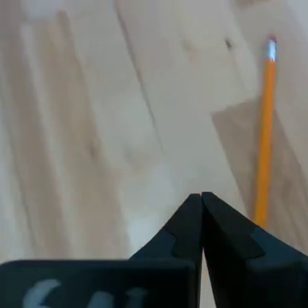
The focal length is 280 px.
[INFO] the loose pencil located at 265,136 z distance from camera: 0.19 metres
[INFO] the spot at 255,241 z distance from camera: 0.06 metres
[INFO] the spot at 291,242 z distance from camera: 0.18 metres
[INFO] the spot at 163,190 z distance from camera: 0.20 metres
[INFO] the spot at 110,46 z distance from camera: 0.23 metres
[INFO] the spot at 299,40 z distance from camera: 0.20 metres
